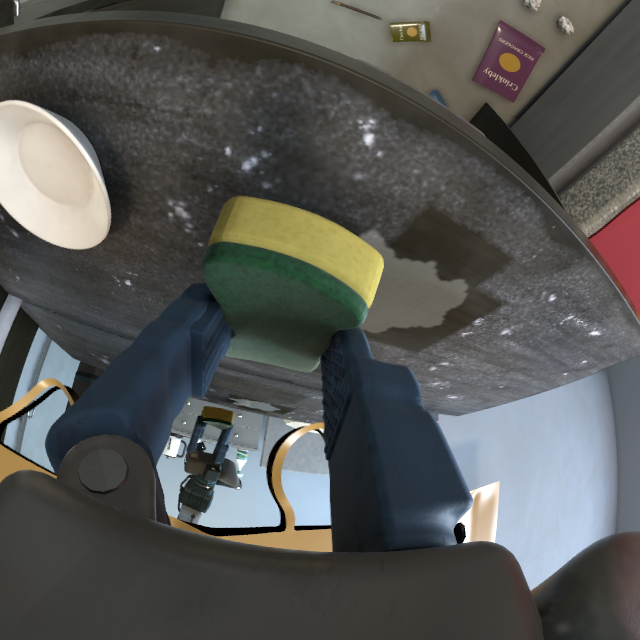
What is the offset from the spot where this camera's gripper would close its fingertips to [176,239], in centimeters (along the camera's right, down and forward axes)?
(-9.4, -5.6, 2.4)

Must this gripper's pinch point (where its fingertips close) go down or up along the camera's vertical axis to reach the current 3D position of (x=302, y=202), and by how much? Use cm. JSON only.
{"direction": "up", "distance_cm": 6.2}

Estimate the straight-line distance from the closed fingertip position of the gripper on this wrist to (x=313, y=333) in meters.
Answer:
0.028

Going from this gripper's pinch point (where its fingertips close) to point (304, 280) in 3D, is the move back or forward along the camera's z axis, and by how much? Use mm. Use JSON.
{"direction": "back", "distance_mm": 54}

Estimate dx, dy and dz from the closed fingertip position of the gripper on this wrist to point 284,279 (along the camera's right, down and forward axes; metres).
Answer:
(-0.014, -0.018, -0.053)

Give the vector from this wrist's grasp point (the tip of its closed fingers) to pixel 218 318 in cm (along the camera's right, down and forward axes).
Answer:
(-4.1, -0.6, -3.8)

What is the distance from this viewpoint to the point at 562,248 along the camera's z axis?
0.427ft

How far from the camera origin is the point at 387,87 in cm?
8.2

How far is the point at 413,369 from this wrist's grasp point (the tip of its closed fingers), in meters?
0.210

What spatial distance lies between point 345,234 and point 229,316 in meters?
0.055

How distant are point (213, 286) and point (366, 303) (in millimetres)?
53

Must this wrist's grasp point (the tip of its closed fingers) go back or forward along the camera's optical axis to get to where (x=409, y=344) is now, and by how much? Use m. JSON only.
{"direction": "forward", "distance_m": 0.120}

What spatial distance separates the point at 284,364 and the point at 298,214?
9.4 centimetres

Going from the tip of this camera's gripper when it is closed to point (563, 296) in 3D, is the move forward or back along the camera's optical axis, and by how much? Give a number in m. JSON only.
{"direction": "forward", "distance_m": 0.022}

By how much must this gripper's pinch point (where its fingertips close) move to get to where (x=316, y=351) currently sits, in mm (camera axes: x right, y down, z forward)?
(-4, 9, -11)

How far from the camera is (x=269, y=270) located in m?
0.089

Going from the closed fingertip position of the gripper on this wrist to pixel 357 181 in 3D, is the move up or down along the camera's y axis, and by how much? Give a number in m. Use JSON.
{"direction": "up", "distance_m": 0.067}

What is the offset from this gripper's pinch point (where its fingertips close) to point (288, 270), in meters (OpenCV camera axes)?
(-0.012, -0.020, -0.055)

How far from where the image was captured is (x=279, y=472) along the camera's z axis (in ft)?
1.107

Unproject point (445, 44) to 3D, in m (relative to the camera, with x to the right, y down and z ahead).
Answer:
(0.319, -0.701, 0.477)
